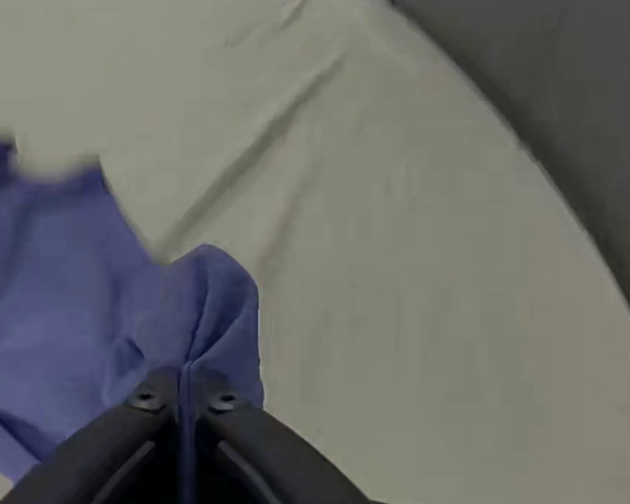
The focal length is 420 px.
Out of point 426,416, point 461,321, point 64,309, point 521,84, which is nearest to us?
point 64,309

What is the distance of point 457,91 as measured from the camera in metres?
0.753

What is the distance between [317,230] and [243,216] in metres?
0.074

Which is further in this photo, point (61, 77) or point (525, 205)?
point (525, 205)

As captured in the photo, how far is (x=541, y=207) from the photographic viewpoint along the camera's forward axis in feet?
1.843

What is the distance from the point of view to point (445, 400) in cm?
32.7

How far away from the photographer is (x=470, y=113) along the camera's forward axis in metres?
0.700

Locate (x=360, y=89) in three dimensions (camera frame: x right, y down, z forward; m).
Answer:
(0.083, -0.254, 0.640)

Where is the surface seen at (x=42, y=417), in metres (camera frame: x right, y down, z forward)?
(-0.110, 0.077, 0.144)

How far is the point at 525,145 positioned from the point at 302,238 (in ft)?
1.683

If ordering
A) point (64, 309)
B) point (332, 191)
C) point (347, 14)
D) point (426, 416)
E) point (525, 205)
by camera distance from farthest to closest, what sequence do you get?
point (347, 14), point (525, 205), point (332, 191), point (426, 416), point (64, 309)

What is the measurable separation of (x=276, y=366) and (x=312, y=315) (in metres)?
0.056

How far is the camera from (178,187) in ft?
1.276

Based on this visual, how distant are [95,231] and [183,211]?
92 mm

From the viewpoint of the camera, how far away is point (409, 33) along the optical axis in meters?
0.937

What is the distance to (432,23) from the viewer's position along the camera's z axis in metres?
0.921

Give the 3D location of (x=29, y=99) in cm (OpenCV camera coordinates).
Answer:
(-35.7, -19.4, 41.5)

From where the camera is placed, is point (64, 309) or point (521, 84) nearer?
point (64, 309)

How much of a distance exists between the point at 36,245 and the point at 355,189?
331mm

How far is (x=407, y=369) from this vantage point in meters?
0.335

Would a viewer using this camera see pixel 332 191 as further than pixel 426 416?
Yes

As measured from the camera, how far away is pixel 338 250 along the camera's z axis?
0.397m
